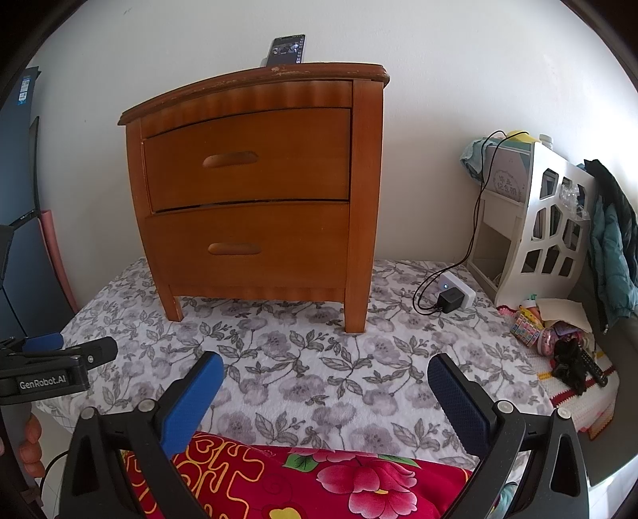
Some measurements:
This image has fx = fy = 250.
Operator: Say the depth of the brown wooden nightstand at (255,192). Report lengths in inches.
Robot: 14.3 in.
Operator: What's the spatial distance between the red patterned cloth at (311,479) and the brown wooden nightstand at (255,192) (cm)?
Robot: 38.6 cm.
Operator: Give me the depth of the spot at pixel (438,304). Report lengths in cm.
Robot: 55.4 cm.
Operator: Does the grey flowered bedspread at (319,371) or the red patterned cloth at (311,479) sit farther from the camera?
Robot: The grey flowered bedspread.
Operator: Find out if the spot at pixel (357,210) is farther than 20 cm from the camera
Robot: Yes.
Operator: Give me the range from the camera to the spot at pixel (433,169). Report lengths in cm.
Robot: 64.4 cm.
